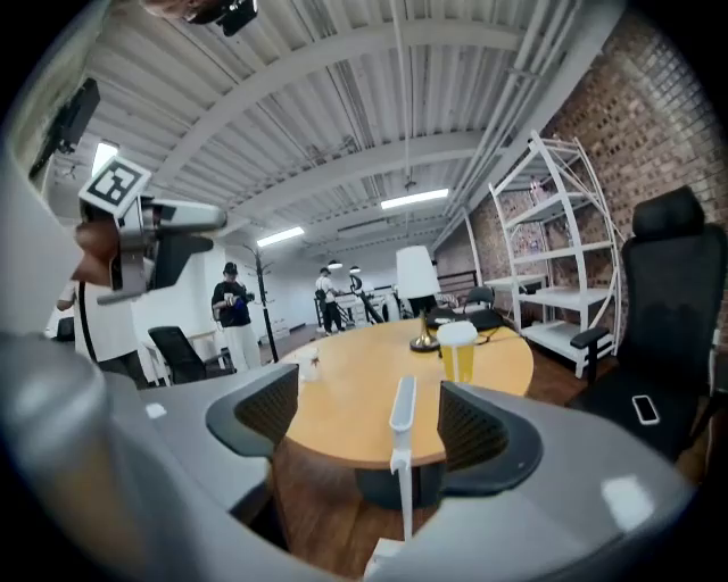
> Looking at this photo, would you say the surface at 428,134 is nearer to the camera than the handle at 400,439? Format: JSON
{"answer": false}
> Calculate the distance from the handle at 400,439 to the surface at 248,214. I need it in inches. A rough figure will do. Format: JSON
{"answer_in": 137}
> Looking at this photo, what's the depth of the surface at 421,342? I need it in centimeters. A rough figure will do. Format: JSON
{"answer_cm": 58}
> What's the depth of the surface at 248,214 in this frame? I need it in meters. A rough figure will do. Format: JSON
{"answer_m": 2.54}
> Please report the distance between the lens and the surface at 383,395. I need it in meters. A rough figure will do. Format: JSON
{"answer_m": 0.35}
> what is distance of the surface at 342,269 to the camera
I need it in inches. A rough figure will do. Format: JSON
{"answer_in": 202}
